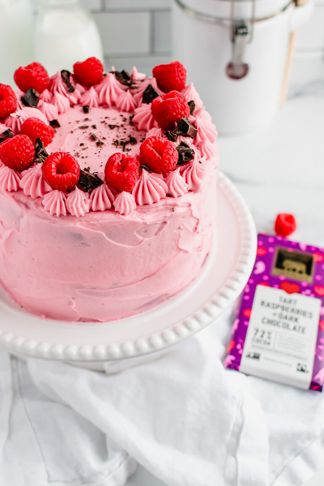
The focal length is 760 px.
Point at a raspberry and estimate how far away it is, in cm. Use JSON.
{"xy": [122, 172], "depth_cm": 44.7}
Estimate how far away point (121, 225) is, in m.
0.451
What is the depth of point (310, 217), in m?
0.644
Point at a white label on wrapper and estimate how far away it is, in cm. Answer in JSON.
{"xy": [281, 336], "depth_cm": 53.9}
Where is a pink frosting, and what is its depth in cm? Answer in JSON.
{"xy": [23, 117], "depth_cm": 49.1}
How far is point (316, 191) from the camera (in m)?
0.672
